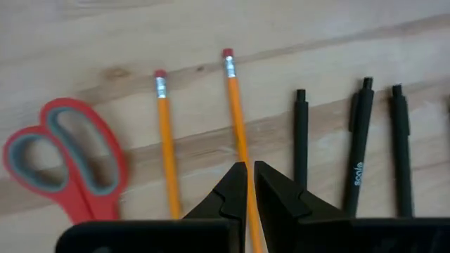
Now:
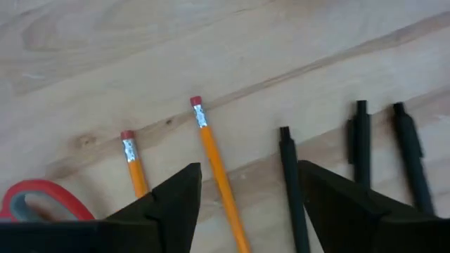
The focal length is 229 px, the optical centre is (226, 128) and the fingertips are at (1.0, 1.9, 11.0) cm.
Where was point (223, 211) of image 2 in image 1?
[236, 158]
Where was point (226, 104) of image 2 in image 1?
[253, 61]
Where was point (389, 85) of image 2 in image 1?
[394, 69]
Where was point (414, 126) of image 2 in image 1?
[407, 108]
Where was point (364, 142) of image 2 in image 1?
[364, 115]
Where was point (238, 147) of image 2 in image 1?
[258, 101]
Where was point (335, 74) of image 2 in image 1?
[350, 51]
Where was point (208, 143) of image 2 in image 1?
[233, 94]
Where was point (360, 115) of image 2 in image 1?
[365, 90]
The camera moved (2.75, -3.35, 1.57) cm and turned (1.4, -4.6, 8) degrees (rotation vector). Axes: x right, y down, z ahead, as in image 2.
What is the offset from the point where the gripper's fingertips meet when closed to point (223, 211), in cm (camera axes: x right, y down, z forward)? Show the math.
In image 1: (236, 158)
Lens distortion: small
Without the rotation = (236, 158) rotated by (-1.4, 4.6, -8) degrees = (259, 161)
Disparity in y = 161 - 211 = -50 px
Pixels from centre = 161 - 128 = 33 px
Depth = (focal length * move down - pixels from centre * move ahead) / disparity = (229 * (-3.35) - 33 * 1.57) / (-50) = (-767.15 - 51.81) / (-50) = -818.96 / (-50) = 16.4 cm
Right of the camera = (x - centre x) * depth / focal length = (223 - 226) * 16.4 / 229 = -0.2 cm
Down from the camera = (y - centre y) * depth / focal length = (211 - 128) * 16.4 / 229 = 5.9 cm
From the fingertips = (right, down, depth) - fingertips = (-0.2, 5.9, 16.4) - (1.0, 1.9, 11.0) = (-1.2, 4.0, 5.4) cm
Would closing now pinch that exact spot? no
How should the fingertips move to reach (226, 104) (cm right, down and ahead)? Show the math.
In image 1: (253, 61)
Lens distortion: small
Without the rotation = (253, 61) rotated by (-1.4, 4.6, -8) degrees = (262, 62)
Disparity in y = 62 - 104 = -42 px
Pixels from centre = 62 - 128 = -66 px
Depth = (focal length * move down - pixels from centre * move ahead) / disparity = (229 * (-3.35) - (-66) * 1.57) / (-42) = (-767.15 - (-103.62)) / (-42) = -663.53 / (-42) = 15.8 cm
Right of the camera = (x - centre x) * depth / focal length = (226 - 226) * 15.8 / 229 = 0.0 cm
Down from the camera = (y - centre y) * depth / focal length = (104 - 128) * 15.8 / 229 = -1.7 cm
From the fingertips = (right, down, depth) - fingertips = (0.0, -1.7, 15.8) - (1.0, 1.9, 11.0) = (-1.0, -3.6, 4.8) cm
Would closing now pinch that exact spot? no
